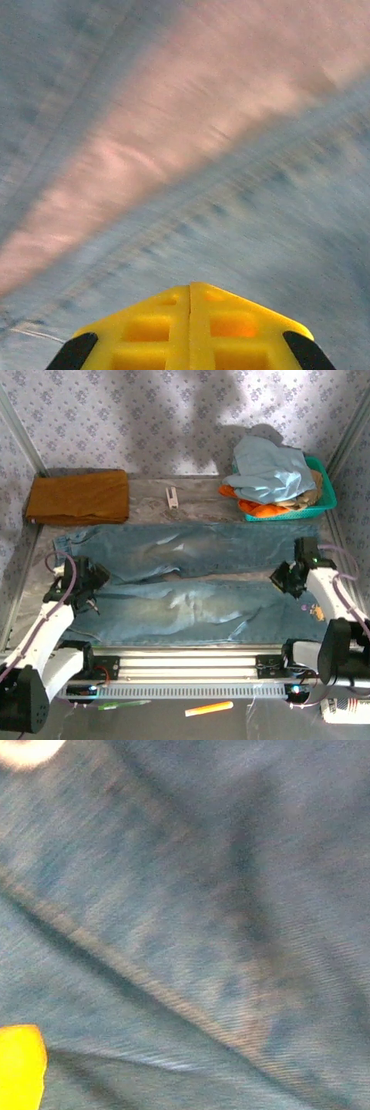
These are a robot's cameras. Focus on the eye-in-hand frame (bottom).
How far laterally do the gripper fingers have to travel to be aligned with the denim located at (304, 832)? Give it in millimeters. Right: 31mm.
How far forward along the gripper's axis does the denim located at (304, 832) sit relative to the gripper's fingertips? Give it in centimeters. Approx. 9.6cm.
